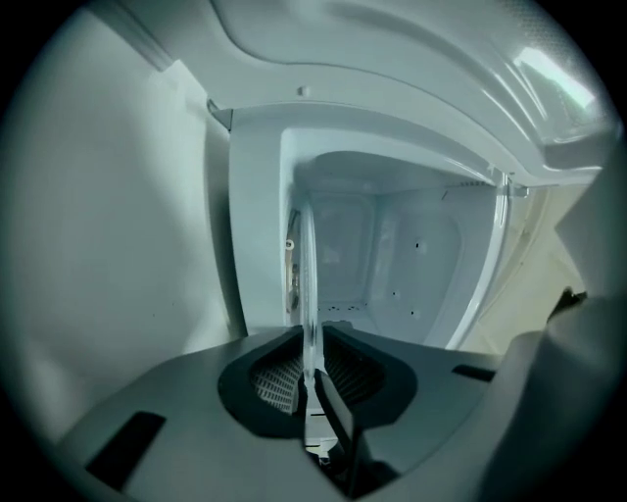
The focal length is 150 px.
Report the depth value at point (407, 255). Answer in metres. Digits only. 0.235
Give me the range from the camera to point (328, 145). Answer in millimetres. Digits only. 76
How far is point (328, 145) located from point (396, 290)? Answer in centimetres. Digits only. 27.5
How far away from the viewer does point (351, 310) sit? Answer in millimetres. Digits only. 337
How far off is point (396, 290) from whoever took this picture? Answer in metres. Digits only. 0.261
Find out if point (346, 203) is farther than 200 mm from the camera Yes.
